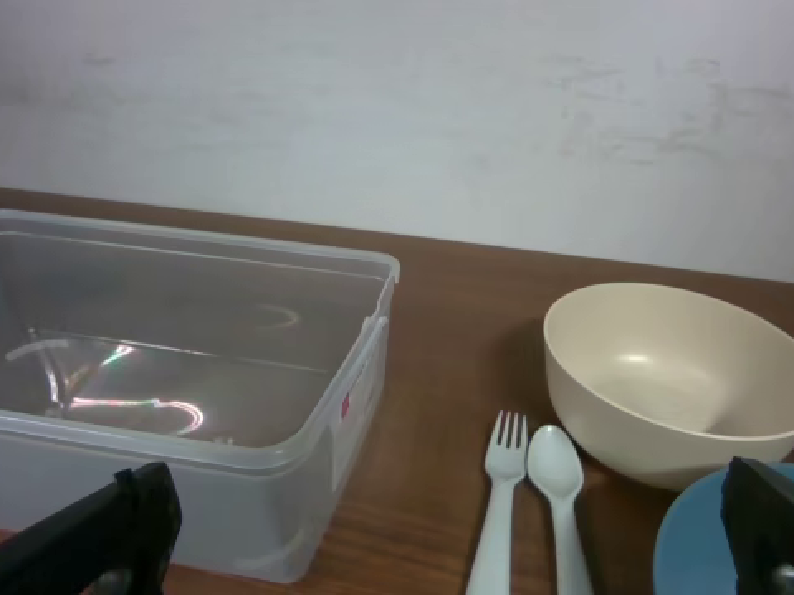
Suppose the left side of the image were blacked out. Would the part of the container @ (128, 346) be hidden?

yes

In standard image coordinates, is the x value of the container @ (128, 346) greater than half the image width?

no

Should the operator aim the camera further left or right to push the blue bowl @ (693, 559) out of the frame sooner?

left

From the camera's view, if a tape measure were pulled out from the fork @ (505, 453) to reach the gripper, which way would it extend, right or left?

left

